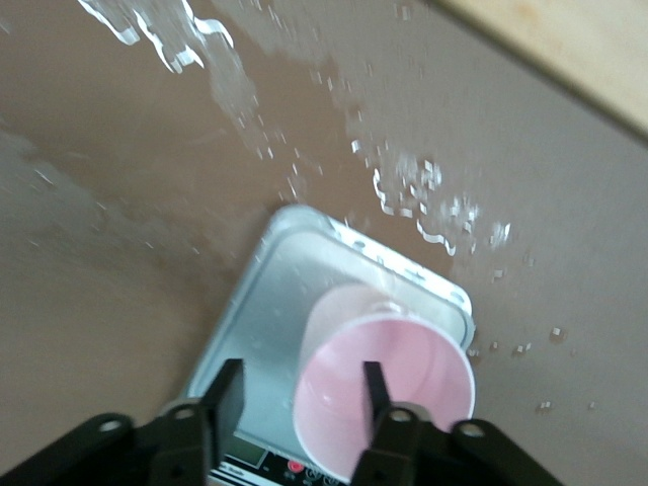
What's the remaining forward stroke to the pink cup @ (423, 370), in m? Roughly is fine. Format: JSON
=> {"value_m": 0.06}
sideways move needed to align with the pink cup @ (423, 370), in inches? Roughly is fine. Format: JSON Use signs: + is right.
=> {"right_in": 3}
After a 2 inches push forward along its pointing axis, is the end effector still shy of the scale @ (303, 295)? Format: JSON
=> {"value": true}
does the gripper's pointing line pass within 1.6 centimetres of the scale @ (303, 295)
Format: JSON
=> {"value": false}
